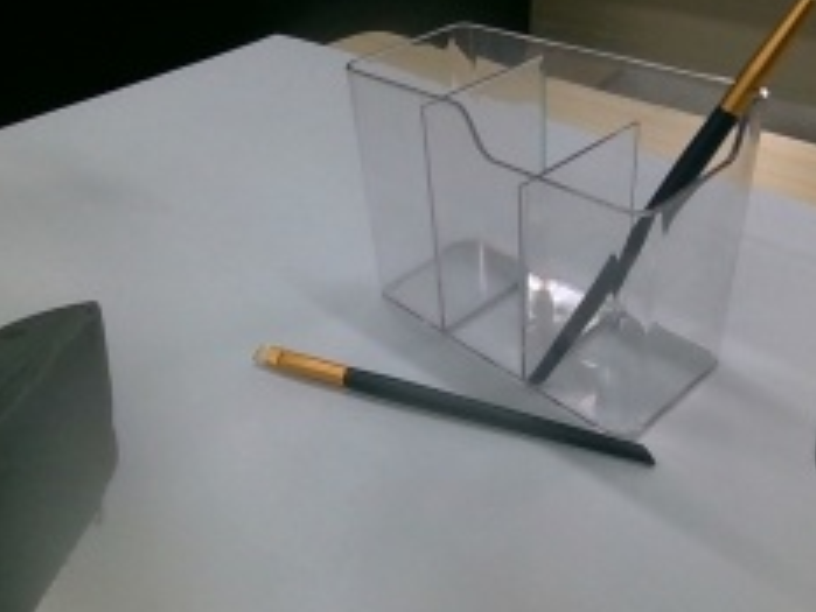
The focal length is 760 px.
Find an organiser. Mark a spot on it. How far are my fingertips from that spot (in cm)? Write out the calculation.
Where the fingertips would meet: pixel (455, 326), depth ≈ 11.2 cm
Organiser: pixel (527, 131), depth ≈ 28.0 cm
Ahead = object depth - fingertip depth = 28.0 - 11.2 = 16.8 cm
Right of the fingertips ≈ 4.0 cm
Down from the fingertips ≈ -6.2 cm
Total distance = √(ahead² + right² + down²) = √(16.8² + 4.0² + (-6.2)²) = 18.3 cm
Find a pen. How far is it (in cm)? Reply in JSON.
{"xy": [285, 361], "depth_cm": 28.7}
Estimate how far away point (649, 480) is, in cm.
23.0
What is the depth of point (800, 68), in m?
1.389
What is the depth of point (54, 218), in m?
0.416
